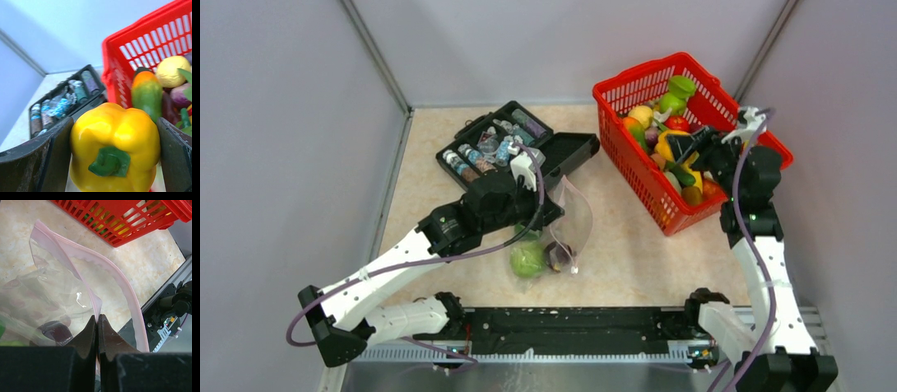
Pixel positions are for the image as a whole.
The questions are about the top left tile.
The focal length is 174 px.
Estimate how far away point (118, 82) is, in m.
0.346
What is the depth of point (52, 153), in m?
0.095
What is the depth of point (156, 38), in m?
0.438
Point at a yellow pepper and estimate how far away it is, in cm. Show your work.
Location: (119, 124)
Edges: (71, 147), (160, 147)
Size in the image = 160 − 71 = 89 px
Real size ≈ 6.4 cm
Depth = focal length × real size ÷ size in the image = 174 × 6.4 ÷ 89 = 12.5 cm
